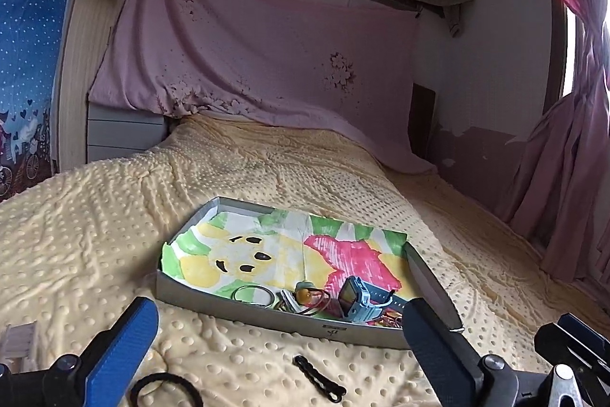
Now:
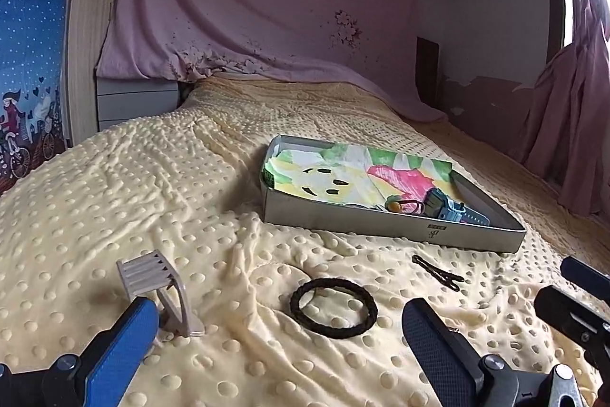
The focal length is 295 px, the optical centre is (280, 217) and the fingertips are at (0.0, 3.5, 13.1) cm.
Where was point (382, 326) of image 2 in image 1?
out of view
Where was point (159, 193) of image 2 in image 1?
[78, 255]
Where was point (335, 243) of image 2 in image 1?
[209, 335]
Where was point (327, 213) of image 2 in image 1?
[208, 304]
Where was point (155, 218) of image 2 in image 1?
[65, 281]
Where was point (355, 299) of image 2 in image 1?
[187, 402]
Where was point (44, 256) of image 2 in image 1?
out of view
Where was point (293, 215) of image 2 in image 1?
[177, 299]
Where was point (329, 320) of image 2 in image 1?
out of view
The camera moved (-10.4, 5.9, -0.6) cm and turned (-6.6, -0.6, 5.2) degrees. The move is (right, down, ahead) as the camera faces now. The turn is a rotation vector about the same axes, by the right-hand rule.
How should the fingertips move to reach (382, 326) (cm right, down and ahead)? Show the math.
In image 1: out of view, so can't triangulate
Depth ≈ 17.3 cm
Right of the camera ≈ 6.6 cm
Down from the camera ≈ 7.0 cm
From the fingertips = (right, down, depth) - fingertips = (6.6, 7.0, 17.3) - (0.0, 3.5, 13.1) = (6.6, 3.5, 4.2) cm
Between the fingers? no
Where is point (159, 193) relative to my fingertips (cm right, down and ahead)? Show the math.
In image 1: (78, 255)
Lens distortion: too large to triangulate
Depth ≈ 30.3 cm
Right of the camera ≈ -13.3 cm
Down from the camera ≈ -2.6 cm
From the fingertips = (right, down, depth) - fingertips = (-13.3, -2.6, 30.3) - (0.0, 3.5, 13.1) = (-13.3, -6.1, 17.2) cm
Between the fingers? no
